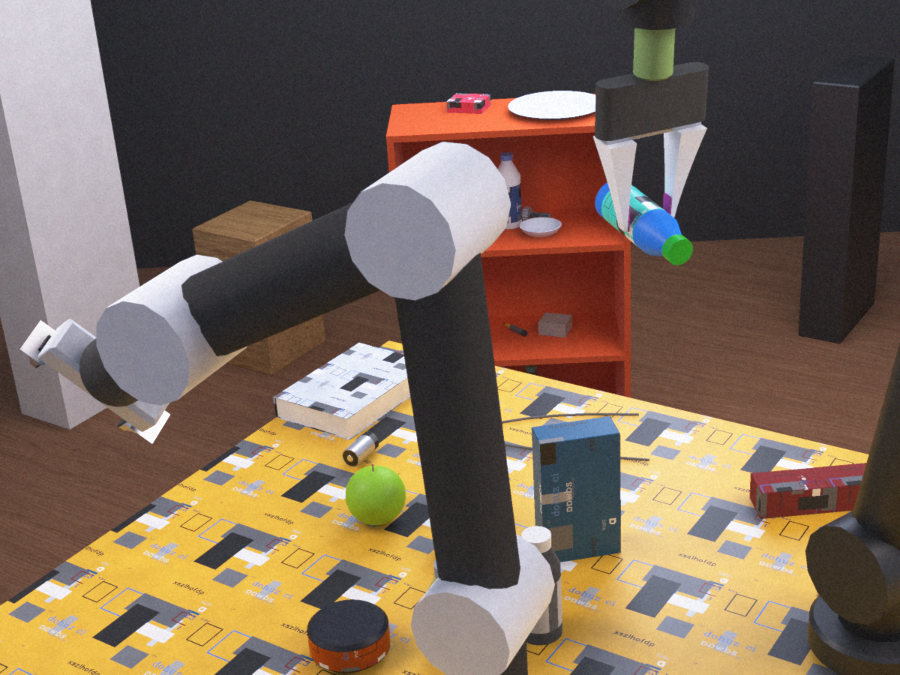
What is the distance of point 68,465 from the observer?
3587 mm

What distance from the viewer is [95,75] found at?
11.780 ft

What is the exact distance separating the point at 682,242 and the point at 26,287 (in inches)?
101.40

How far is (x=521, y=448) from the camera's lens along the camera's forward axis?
5.809 ft

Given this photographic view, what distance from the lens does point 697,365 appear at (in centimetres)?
388.7

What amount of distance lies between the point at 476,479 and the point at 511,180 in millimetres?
2234

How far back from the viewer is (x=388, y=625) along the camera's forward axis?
4.632 ft

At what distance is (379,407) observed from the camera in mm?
1863

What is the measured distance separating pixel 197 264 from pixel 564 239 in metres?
2.167

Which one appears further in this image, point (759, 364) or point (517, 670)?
point (759, 364)

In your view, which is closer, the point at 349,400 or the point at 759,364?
the point at 349,400

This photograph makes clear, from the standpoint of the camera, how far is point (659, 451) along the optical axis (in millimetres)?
1744

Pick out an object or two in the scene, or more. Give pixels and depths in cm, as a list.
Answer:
- book (346,392): 187.2 cm
- battery (360,449): 175.1 cm

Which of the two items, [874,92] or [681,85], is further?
[874,92]

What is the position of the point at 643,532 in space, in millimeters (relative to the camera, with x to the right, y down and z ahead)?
(226, 227, 1584)

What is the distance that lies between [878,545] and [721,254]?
341.4 centimetres

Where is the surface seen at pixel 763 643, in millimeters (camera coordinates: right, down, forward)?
(322, 313, 1391)

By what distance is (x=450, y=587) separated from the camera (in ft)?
3.657
